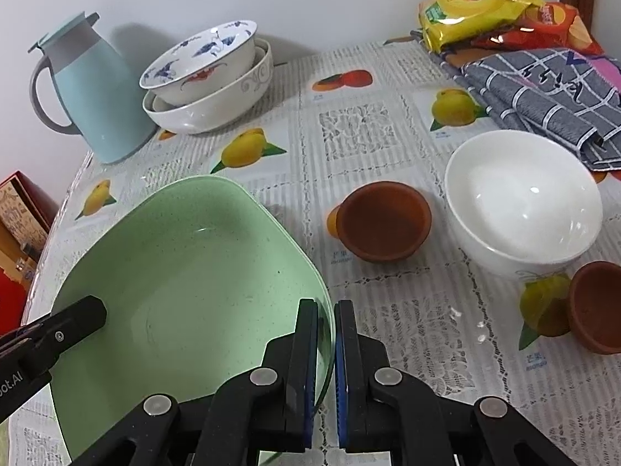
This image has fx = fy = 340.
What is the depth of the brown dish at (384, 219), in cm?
25.4
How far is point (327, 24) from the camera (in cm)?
49.0
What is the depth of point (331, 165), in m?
0.340
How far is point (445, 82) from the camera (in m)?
0.393
